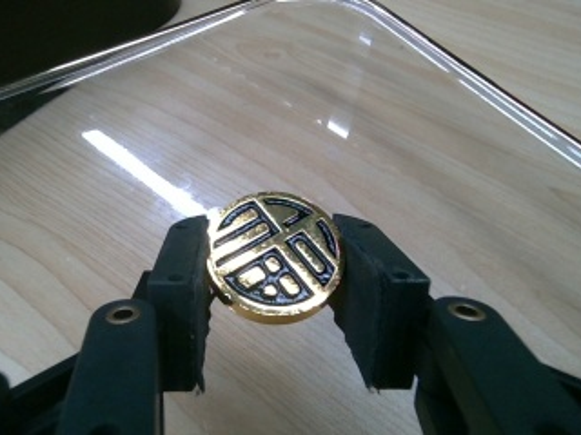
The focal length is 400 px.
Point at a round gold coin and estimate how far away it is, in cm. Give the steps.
Pixel: (275, 254)
Endpoints: (209, 256), (342, 256)
Apparent span = 342 - 209 = 133 px
Actual span ≈ 2.8 cm
Distance = focal length × actual span / apparent span = 400 × 2.8 / 133 = 8.4 cm
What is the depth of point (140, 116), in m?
0.21
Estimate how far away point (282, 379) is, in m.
0.14
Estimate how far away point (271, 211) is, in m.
0.09
